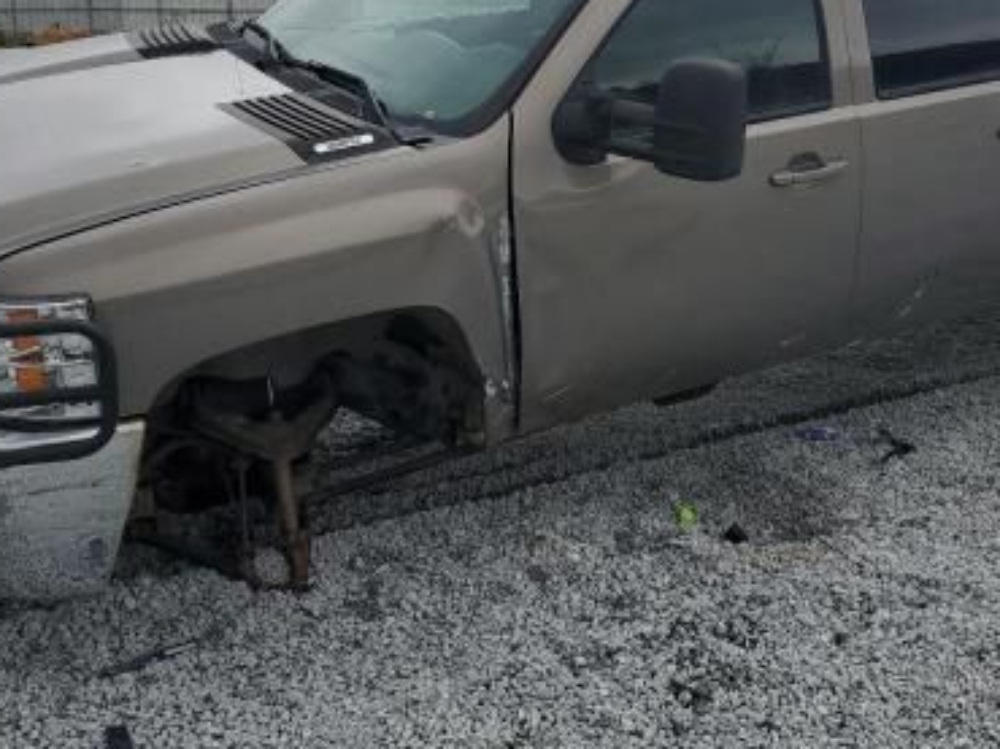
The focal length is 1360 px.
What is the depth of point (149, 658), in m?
3.344
